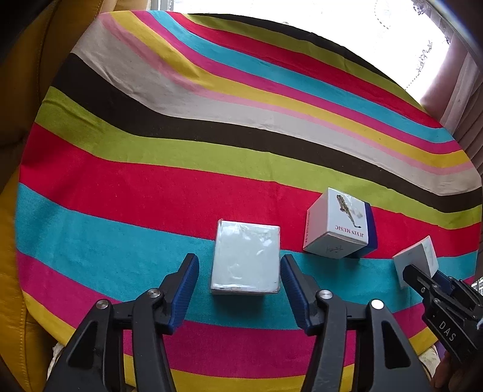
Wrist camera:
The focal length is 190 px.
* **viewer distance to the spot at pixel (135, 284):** 0.12m
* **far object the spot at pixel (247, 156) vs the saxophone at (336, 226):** The spot at pixel (247, 156)
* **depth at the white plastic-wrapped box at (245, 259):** 0.10m
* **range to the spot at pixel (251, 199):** 0.17m
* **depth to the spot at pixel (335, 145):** 0.23m
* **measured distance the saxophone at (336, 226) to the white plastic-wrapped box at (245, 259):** 0.07m
